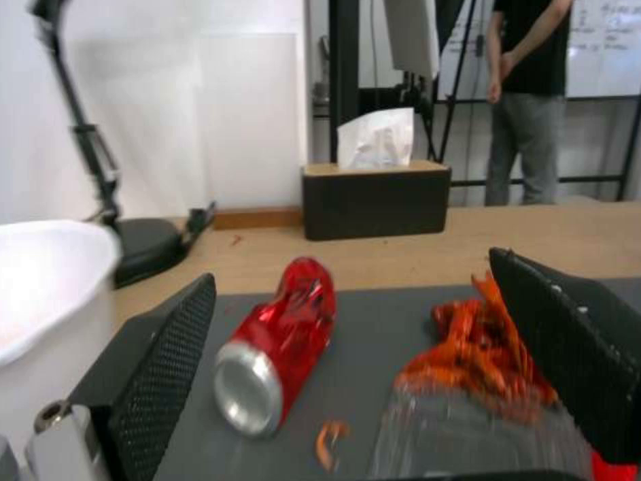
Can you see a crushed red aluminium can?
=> yes
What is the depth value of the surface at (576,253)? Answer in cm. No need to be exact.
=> about 45 cm
